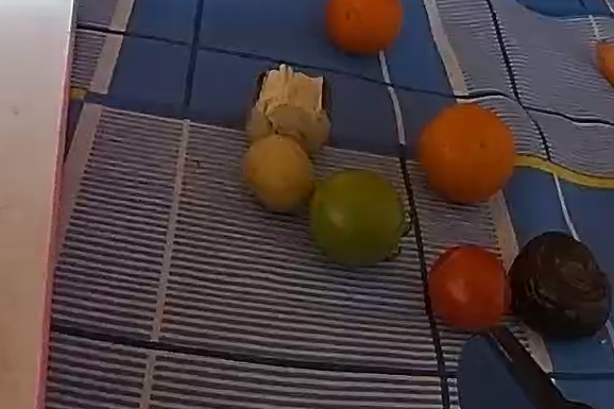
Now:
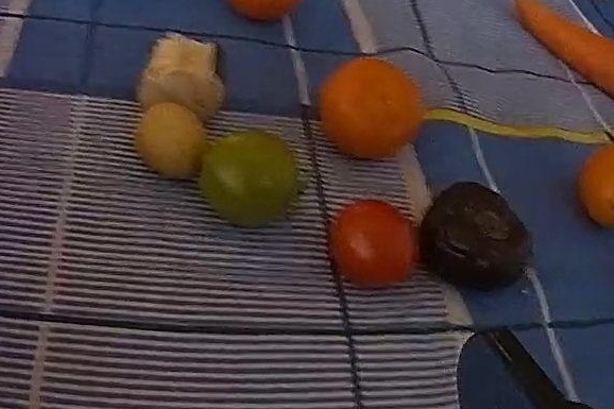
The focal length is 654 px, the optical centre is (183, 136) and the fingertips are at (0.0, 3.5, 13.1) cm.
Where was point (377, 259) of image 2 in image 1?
[471, 303]
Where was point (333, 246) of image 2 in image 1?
[429, 289]
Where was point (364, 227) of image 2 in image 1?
[461, 272]
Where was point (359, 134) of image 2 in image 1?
[459, 178]
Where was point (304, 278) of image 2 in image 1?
[402, 319]
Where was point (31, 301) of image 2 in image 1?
[139, 328]
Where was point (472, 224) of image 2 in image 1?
[559, 275]
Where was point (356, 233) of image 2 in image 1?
[453, 276]
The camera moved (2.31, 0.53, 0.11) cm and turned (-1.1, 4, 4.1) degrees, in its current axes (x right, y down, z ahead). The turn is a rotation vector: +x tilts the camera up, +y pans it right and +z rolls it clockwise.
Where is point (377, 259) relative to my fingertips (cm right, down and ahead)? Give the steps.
In image 1: (471, 303)
Lens distortion: too large to triangulate
Estimated depth ≈ 20.1 cm
Right of the camera ≈ 6.2 cm
Down from the camera ≈ 3.9 cm
From the fingertips = (right, down, depth) − fingertips = (6.2, 3.9, 20.1) − (0.0, 3.5, 13.1) = (6.2, 0.4, 7.0) cm
Between the fingers? no
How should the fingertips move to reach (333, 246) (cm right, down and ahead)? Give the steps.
In image 1: (429, 289)
Lens distortion: too large to triangulate
Estimated depth ≈ 21.0 cm
Right of the camera = (x − centre x) × depth / focal length = (333 − 183) × 21.0 / 654 = 4.8 cm
Down from the camera = (y − centre y) × depth / focal length = (246 − 136) × 21.0 / 654 = 3.5 cm
From the fingertips = (right, down, depth) − fingertips = (4.8, 3.5, 21.0) − (0.0, 3.5, 13.1) = (4.8, 0.0, 7.9) cm
Between the fingers? no
